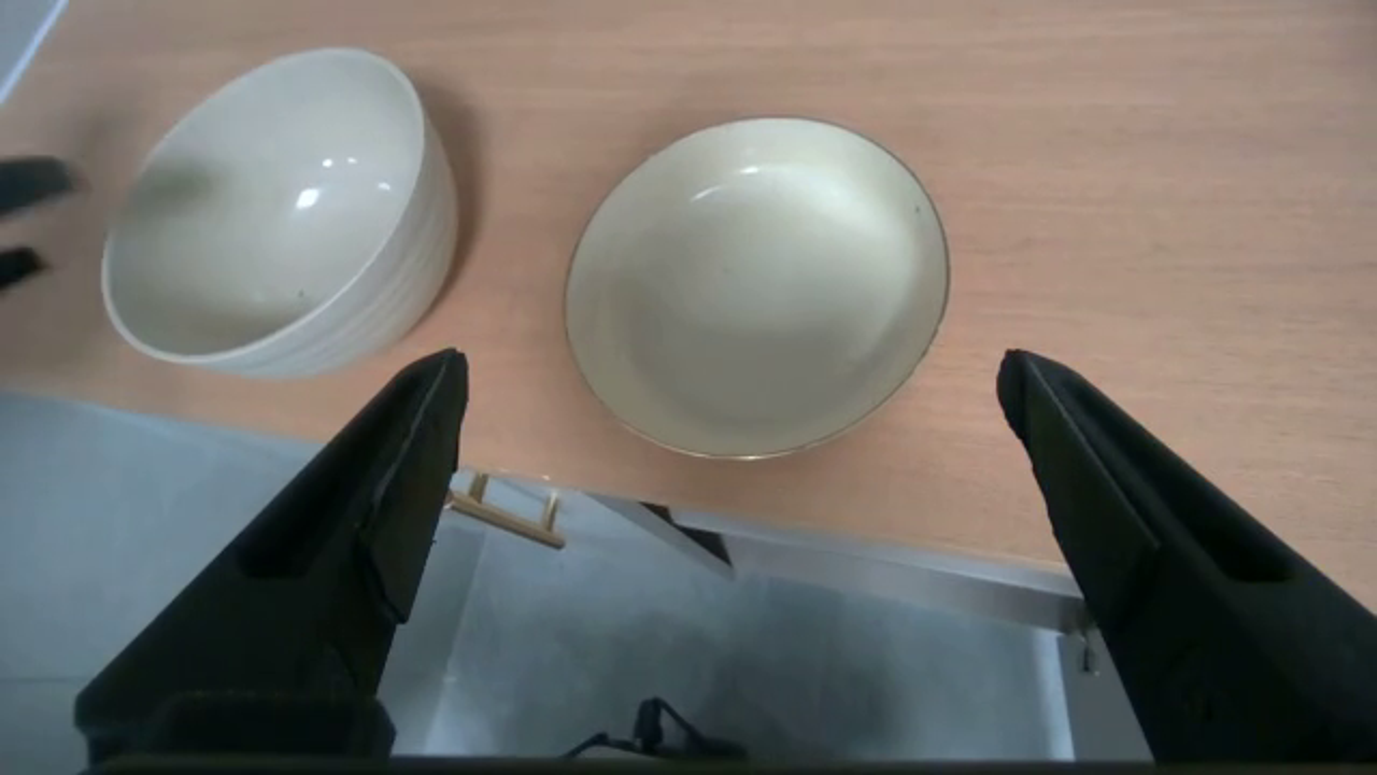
Which object has the greater depth, the shallow bowl @ (751, 280) or the deep bowl @ (272, 205)?
[A] the shallow bowl
[B] the deep bowl
Answer:
[B]
Looking at the shallow bowl @ (751, 280), how wide is it?
[A] 31.3 cm
[B] 16.1 cm
Answer:
[B]
